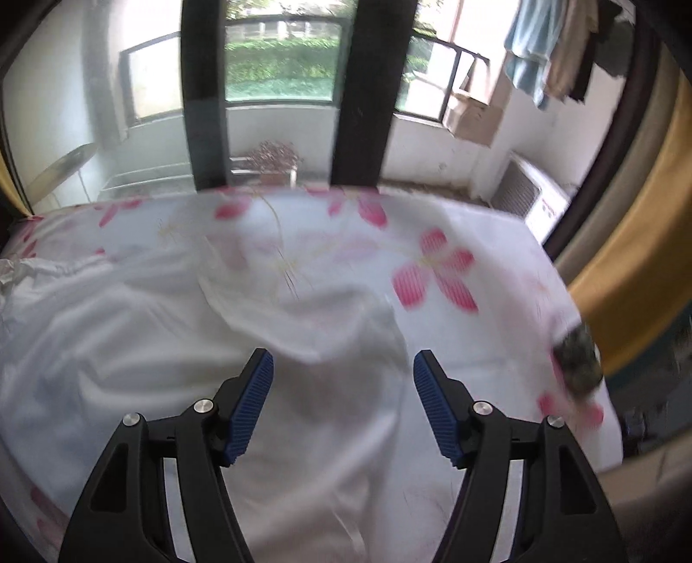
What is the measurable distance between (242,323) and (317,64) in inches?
67.17

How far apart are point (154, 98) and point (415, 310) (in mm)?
2063

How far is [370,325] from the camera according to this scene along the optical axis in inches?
7.78

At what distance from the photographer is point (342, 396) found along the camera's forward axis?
0.532 feet

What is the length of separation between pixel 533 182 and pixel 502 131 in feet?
1.428

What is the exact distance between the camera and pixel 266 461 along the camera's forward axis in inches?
5.14

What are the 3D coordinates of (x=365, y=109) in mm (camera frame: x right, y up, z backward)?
(28, 228, -286)

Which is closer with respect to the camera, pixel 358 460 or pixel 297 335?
pixel 358 460

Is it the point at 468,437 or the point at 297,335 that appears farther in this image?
the point at 297,335

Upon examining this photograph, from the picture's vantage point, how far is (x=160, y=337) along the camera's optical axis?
17.1cm

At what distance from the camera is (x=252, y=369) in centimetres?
9.5

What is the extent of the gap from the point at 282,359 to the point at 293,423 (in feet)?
0.149

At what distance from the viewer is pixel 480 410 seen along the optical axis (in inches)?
2.78

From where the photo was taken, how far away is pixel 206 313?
0.189 metres

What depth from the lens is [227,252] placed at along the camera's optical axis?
0.231m

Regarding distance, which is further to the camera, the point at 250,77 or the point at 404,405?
the point at 250,77

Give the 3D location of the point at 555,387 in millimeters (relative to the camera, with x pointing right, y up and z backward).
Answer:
(186, -88, -166)

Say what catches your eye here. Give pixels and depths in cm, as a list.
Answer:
- loose sleeve (338, 320): 19.8 cm
